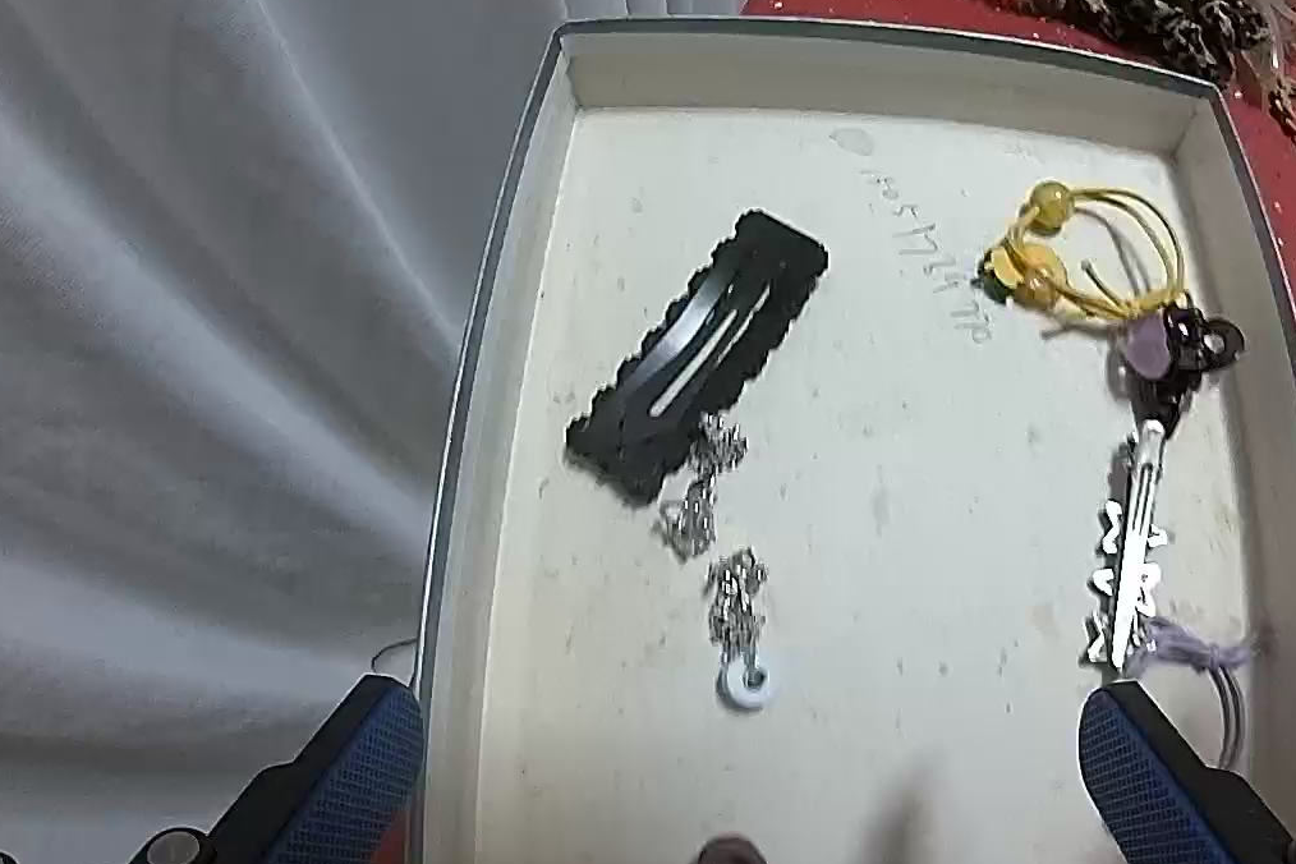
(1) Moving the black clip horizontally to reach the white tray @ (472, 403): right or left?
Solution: left
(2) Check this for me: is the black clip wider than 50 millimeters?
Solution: no
